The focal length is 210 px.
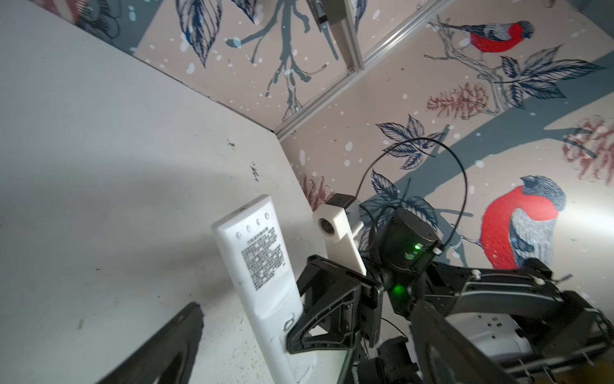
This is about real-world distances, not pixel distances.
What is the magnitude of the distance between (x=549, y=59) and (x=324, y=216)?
0.855 meters

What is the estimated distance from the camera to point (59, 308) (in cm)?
18.7

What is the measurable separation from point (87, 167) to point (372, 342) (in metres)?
0.377

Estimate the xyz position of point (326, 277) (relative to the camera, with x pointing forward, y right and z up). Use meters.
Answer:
(0.246, 0.023, -0.096)

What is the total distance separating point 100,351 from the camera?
0.637 ft

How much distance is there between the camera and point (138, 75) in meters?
0.412

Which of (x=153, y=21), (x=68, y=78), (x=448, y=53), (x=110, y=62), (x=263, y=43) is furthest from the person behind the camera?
(x=448, y=53)

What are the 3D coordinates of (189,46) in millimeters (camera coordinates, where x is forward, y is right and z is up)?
(501, -271, 306)

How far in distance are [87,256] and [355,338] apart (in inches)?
11.17

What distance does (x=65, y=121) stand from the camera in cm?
26.4

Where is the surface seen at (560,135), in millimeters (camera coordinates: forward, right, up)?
(590, 698, 133)

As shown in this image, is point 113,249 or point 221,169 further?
point 221,169

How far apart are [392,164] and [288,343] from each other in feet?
2.298

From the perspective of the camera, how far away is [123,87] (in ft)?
1.198

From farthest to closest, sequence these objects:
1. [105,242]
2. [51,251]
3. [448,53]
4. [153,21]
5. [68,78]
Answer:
[448,53] → [153,21] → [68,78] → [105,242] → [51,251]

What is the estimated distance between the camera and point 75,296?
19.8 cm

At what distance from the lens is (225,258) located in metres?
0.149

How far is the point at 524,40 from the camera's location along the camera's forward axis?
2.082 ft

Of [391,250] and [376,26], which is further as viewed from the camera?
[376,26]

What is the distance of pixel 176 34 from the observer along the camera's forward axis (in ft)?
1.534

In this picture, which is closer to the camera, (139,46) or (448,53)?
(139,46)

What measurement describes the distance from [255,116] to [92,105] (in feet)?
1.779

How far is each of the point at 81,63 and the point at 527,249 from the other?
106.8cm
